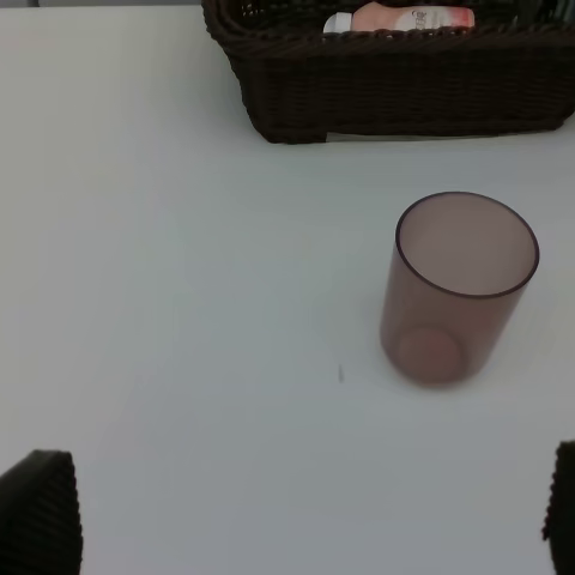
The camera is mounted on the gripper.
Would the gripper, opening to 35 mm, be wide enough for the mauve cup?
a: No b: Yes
a
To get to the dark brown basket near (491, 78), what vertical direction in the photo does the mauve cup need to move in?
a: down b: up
b
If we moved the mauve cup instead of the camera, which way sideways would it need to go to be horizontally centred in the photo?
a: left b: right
a
